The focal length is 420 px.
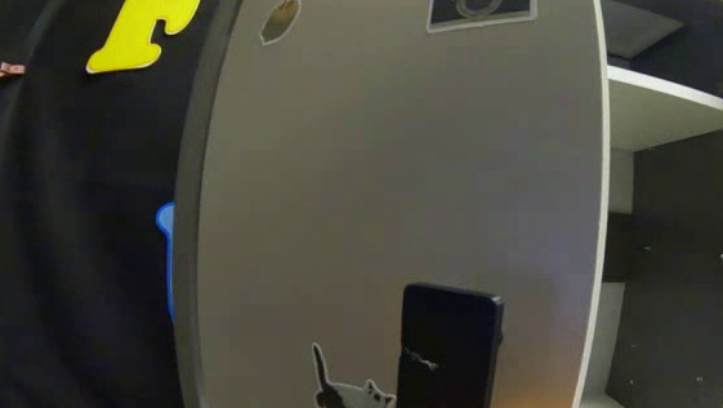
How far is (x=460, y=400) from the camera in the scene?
10.4 cm

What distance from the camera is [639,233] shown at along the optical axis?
53.1 centimetres

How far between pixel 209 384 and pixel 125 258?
530 mm

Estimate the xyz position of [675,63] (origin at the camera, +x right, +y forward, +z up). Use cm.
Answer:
(41.3, 42.3, 23.9)

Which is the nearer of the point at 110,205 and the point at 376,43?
the point at 376,43

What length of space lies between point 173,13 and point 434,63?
2.566ft

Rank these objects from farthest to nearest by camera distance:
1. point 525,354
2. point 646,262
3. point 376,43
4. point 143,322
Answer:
1. point 143,322
2. point 646,262
3. point 376,43
4. point 525,354

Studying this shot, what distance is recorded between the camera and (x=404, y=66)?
0.19 meters

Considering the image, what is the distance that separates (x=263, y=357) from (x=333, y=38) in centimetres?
21.4

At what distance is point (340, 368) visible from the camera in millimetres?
194

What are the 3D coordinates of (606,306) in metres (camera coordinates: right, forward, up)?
(0.387, 0.564, -0.180)

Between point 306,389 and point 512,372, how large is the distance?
12.4cm

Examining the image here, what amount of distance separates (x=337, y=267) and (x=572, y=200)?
4.53 inches

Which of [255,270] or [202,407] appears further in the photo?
[202,407]

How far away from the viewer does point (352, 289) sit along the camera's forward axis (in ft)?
0.63

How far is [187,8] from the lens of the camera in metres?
0.71

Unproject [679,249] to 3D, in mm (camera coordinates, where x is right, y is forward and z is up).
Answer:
(405, 421, -56)

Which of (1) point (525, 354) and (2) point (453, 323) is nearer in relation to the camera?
(2) point (453, 323)

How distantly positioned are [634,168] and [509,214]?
1.852 ft

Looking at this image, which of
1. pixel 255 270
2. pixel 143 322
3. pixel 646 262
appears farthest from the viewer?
pixel 143 322

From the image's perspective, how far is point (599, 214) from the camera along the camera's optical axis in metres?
0.13

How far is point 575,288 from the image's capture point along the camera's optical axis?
0.421 feet

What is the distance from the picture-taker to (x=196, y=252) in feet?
0.93
